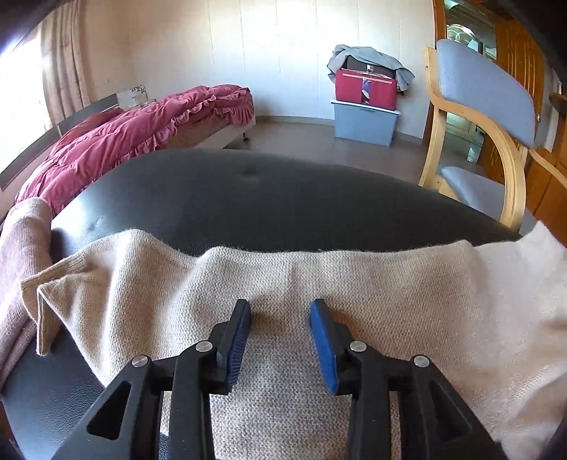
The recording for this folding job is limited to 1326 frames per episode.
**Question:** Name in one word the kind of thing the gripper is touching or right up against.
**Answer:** Fabric

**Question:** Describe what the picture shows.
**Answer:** A two-fingered black gripper is positioned over a beige knitted fabric on a dark surface, with a bed, stacked storage boxes and a wooden-framed chair in the room behind.

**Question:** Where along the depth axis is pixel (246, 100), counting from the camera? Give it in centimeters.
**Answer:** 131.3 cm.

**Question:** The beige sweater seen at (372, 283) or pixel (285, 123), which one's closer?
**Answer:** The beige sweater seen at (372, 283).

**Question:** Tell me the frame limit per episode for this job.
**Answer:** 1326 frames

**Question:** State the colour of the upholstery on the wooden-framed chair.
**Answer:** The chair's upholstery is greyish blue.

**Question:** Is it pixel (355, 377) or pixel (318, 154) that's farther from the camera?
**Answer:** Pixel (318, 154).

